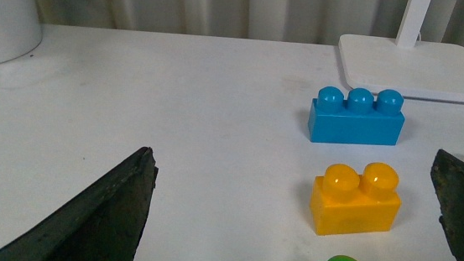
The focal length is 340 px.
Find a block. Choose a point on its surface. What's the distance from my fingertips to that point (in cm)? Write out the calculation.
Where the fingertips would meet: at (292, 158), depth ≈ 10.2 cm
Block: at (364, 120), depth ≈ 35.6 cm
Ahead = object depth - fingertip depth = 35.6 - 10.2 = 25.4 cm
Right of the fingertips ≈ 10.2 cm
Down from the fingertips ≈ 0.5 cm
Straight-line distance = √(ahead² + right² + down²) = √(25.4² + 10.2² + 0.5²) = 27.4 cm
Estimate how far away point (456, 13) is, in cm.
64.6
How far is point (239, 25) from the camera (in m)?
0.660
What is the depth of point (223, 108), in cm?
42.4
